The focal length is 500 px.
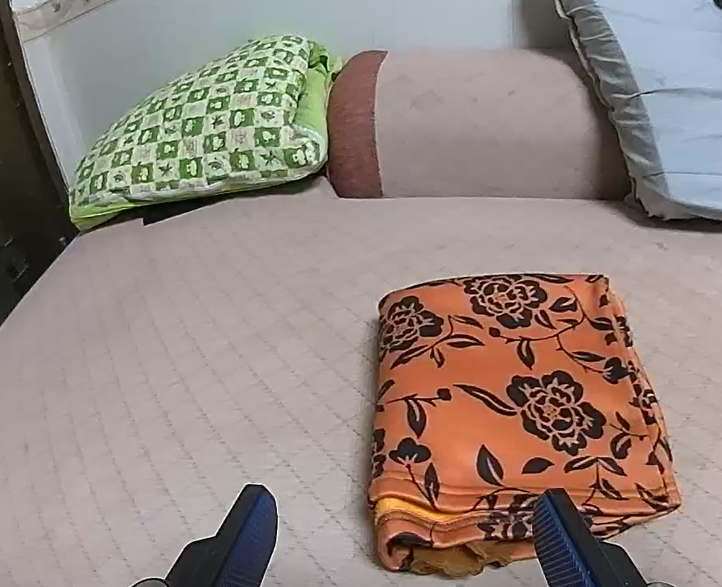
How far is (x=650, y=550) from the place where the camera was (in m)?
0.281

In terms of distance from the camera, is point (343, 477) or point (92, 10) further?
point (92, 10)

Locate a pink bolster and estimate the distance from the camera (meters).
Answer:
(474, 125), 0.766 meters

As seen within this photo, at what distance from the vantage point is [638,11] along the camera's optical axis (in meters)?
0.657

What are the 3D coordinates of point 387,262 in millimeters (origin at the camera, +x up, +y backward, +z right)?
(39, -633, 33)

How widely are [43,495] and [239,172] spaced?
0.558 m

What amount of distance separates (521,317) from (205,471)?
30.7 cm

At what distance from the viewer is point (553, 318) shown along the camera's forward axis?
41.9 centimetres

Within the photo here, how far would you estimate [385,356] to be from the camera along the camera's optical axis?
40.1 cm

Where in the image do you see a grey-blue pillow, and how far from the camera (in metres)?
[683, 101], 0.599 metres

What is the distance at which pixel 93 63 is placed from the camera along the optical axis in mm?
1038

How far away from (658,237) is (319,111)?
596mm

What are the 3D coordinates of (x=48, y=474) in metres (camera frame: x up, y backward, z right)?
(-0.166, -0.407, -0.323)

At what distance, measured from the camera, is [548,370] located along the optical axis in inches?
14.83

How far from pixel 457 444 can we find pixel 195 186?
643mm

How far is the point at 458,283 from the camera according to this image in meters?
0.447

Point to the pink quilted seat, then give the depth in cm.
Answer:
(151, 376), 50.5 cm

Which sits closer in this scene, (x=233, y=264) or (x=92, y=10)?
(x=233, y=264)

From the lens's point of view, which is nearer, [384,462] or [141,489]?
[384,462]

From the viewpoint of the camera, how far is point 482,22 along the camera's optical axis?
0.909 m

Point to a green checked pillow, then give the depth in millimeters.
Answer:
(200,125), 782 millimeters
